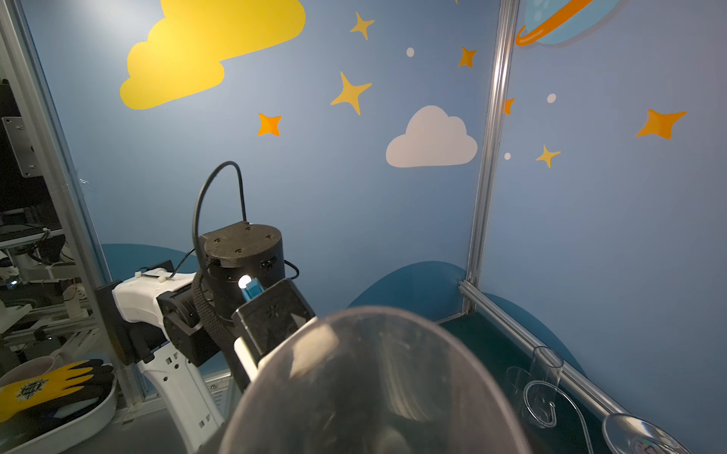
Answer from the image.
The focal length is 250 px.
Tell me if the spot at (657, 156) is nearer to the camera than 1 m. Yes.
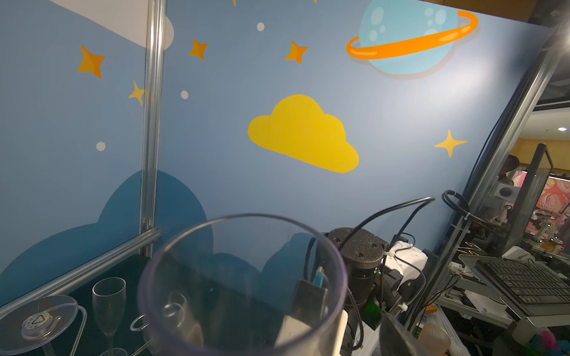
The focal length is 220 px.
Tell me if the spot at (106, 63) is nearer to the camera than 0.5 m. No.
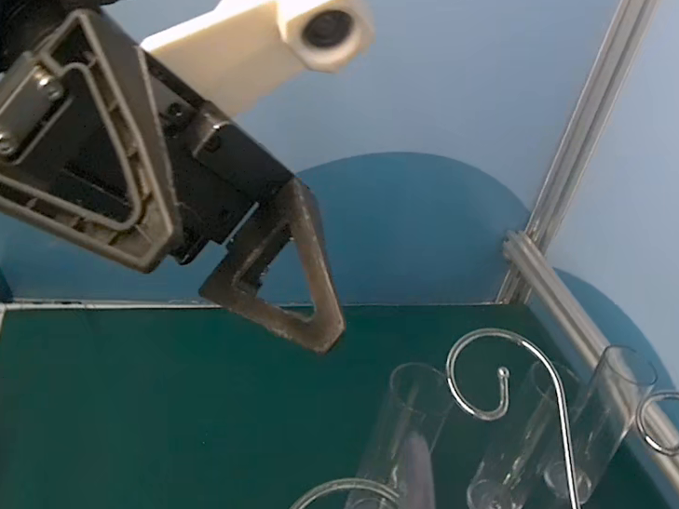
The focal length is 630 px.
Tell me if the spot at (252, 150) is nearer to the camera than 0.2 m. No.
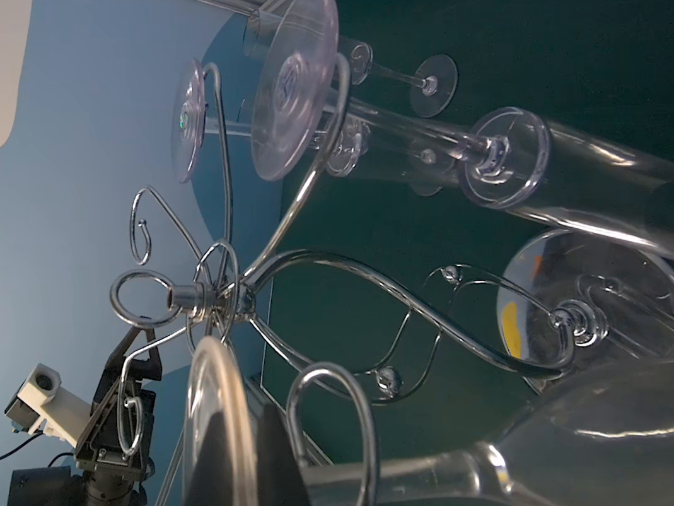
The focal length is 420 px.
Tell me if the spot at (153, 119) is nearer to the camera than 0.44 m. No.
